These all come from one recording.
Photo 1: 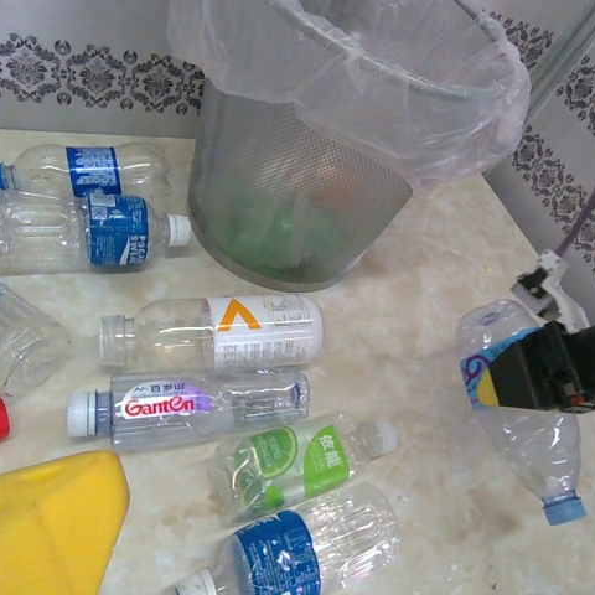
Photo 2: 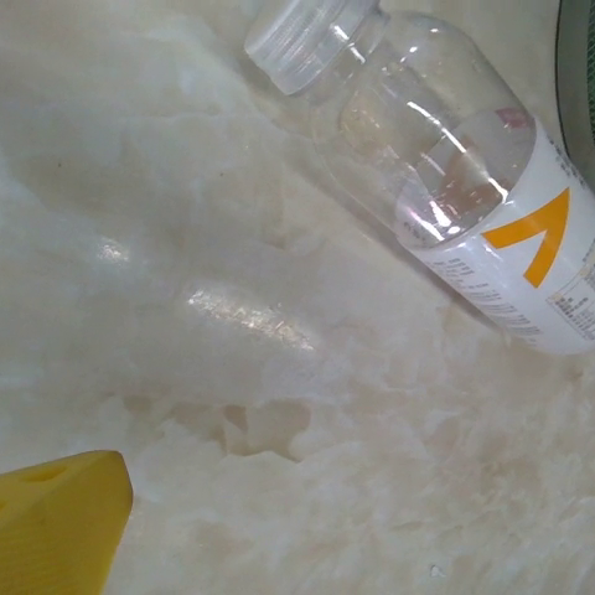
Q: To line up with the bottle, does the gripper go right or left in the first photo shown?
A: left
